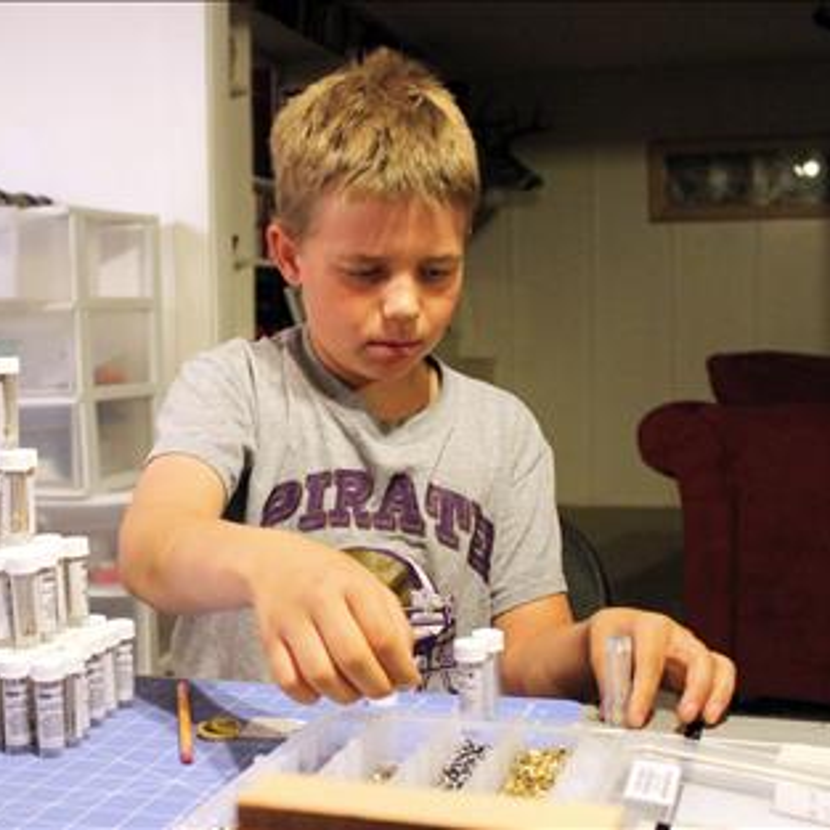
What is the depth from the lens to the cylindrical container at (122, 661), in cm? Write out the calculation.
Edge pixels: (120, 618), (120, 705)
Actual size across the line of sight ≈ 6.4 cm
Size in pixels = 705 - 618 = 87 px
Focal length ≈ 1230 px
Depth = focal length * actual size / size in pixels = 1230 * 6.4 / 87 = 90.5 cm
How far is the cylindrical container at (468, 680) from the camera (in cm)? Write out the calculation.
Edge pixels: (470, 635), (469, 714)
Actual size across the line of sight ≈ 5.1 cm
Size in pixels = sqrt((470 - 469)^2 + (714 - 635)^2) = 79 px
Depth = focal length * actual size / size in pixels = 1230 * 5.1 / 79 = 79.4 cm
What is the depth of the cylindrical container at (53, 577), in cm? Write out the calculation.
Edge pixels: (50, 533), (55, 632)
Actual size across the line of sight ≈ 7.2 cm
Size in pixels = sqrt((55 - 50)^2 + (632 - 533)^2) = 99 px
Depth = focal length * actual size / size in pixels = 1230 * 7.2 / 99 = 89.5 cm
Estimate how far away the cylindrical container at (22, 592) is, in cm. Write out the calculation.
Edge pixels: (21, 550), (22, 647)
Actual size across the line of sight ≈ 6.7 cm
Size in pixels = sqrt((22 - 21)^2 + (647 - 550)^2) = 97 px
Depth = focal length * actual size / size in pixels = 1230 * 6.7 / 97 = 85.0 cm
